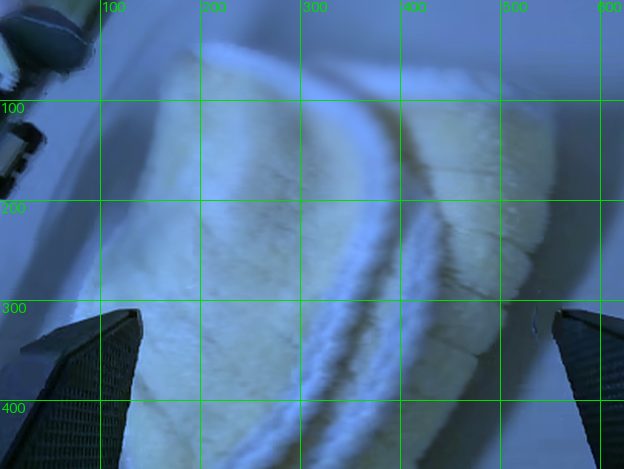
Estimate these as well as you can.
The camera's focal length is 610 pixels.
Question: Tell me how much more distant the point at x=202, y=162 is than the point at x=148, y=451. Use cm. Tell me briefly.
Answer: Looks like 5.3 cm.

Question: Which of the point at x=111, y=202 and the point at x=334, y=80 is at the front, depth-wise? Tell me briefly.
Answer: The point at x=334, y=80, by the look of it.

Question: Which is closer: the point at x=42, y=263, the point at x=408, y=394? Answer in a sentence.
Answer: The point at x=408, y=394 sits closer.

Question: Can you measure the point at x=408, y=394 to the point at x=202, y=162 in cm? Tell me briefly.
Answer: Close to 12.4 cm.

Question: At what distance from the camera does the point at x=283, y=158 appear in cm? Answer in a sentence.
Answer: It's 18.0 cm away.

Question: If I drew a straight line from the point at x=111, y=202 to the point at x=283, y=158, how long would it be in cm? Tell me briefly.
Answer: roughly 14.3 cm

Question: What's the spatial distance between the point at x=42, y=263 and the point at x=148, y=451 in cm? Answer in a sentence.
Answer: The distance is about 19.1 cm.

